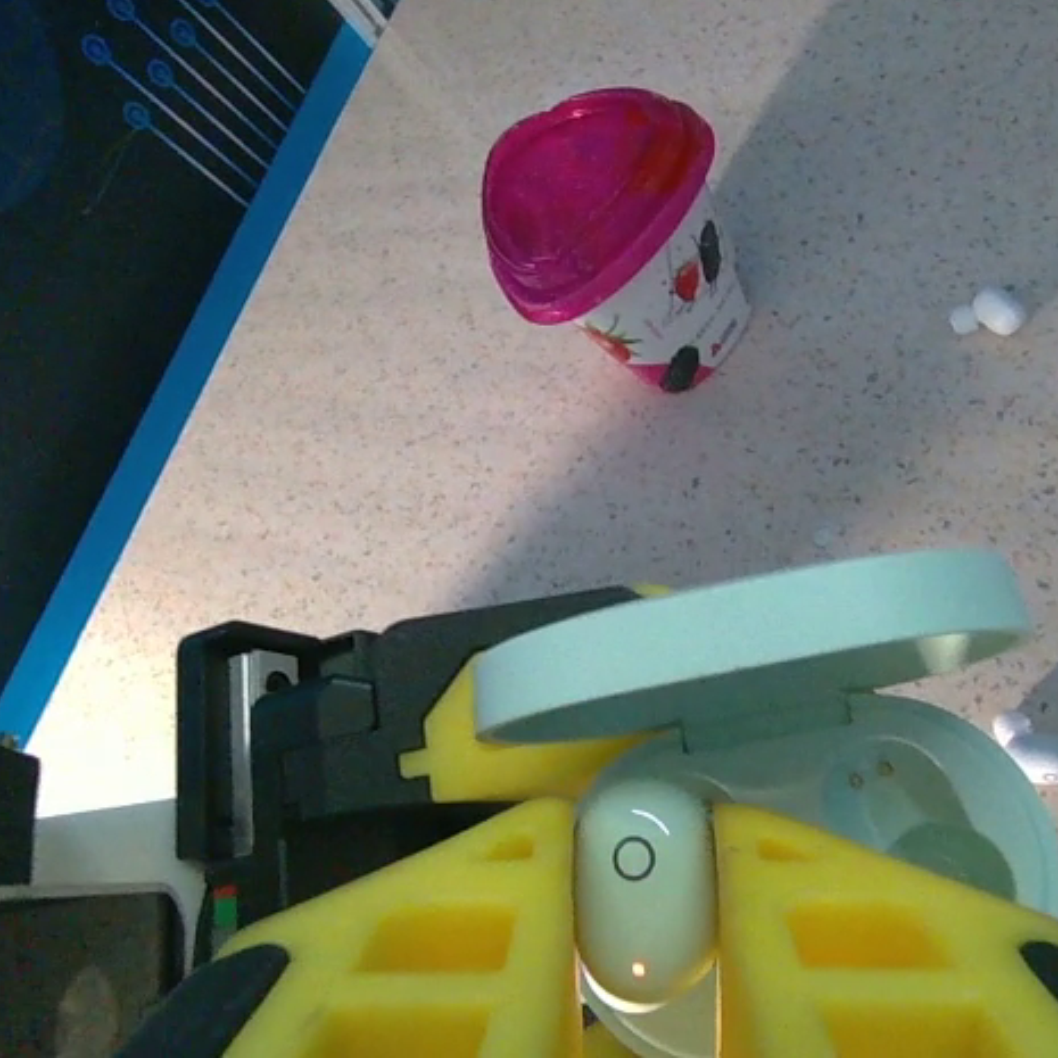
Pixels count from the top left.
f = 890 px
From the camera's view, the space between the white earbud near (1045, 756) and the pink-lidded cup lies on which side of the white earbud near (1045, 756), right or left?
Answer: left
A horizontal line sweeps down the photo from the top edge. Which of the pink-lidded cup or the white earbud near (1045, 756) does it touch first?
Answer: the pink-lidded cup
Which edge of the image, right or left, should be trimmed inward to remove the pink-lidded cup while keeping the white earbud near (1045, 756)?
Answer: left
